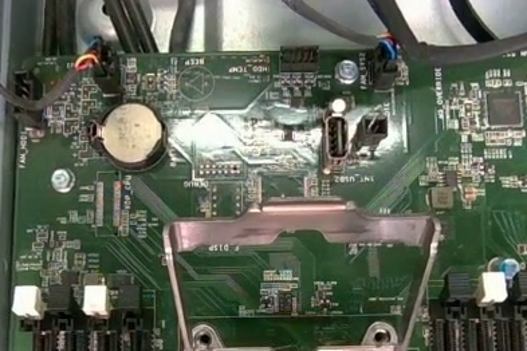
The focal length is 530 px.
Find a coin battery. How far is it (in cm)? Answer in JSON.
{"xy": [132, 131], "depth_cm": 17.0}
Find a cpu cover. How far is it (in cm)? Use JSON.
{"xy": [299, 219], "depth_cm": 11.3}
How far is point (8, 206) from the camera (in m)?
0.17
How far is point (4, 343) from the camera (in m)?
0.17
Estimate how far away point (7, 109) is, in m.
0.17
